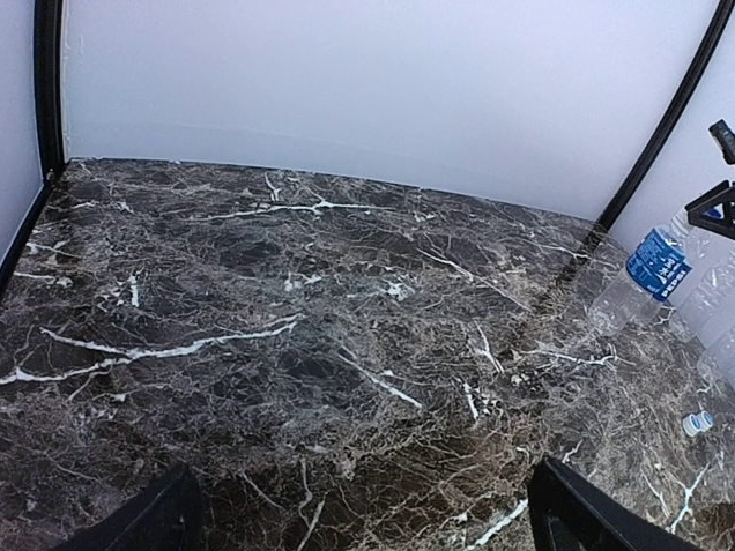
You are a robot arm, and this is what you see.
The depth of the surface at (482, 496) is 27.2 cm.
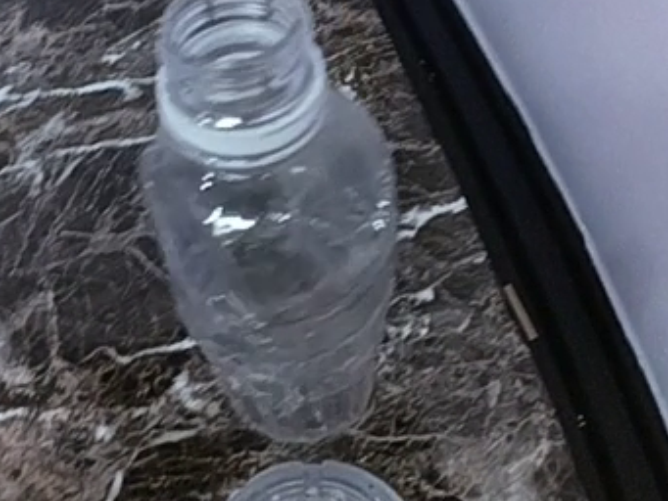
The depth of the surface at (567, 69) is 33.4 cm.
